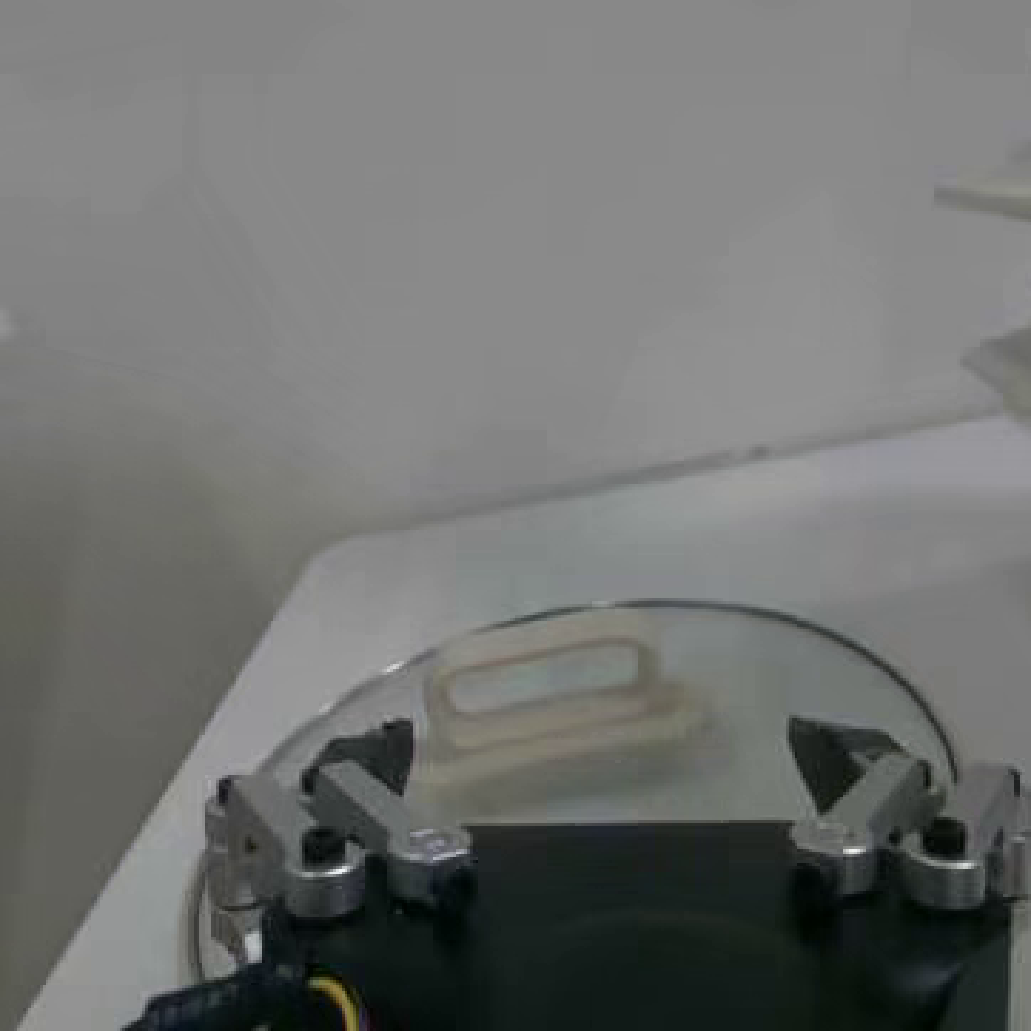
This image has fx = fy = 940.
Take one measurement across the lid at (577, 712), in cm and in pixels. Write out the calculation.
Real size ≈ 26.7 cm
Edge pixels: (319, 716), (926, 707)
Size in the image = √((926 - 319)² + (716 - 707)²) = 607 px
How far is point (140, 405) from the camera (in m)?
0.644
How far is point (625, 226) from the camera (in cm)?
60.7
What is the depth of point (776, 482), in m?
0.610
